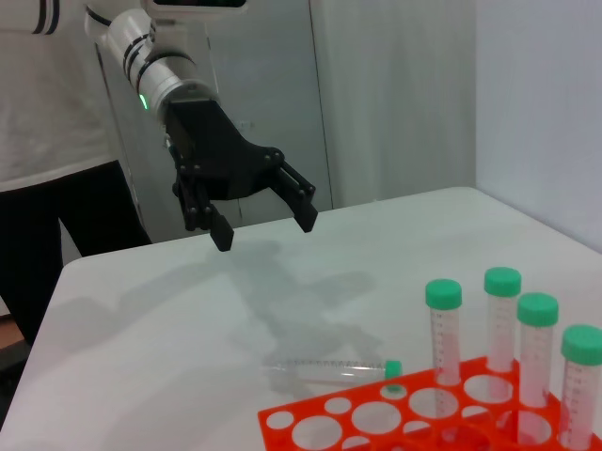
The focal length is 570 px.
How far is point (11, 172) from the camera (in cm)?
109.1
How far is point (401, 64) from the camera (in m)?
1.190
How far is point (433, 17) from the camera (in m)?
1.014
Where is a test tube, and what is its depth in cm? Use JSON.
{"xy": [444, 291], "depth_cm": 34.7}
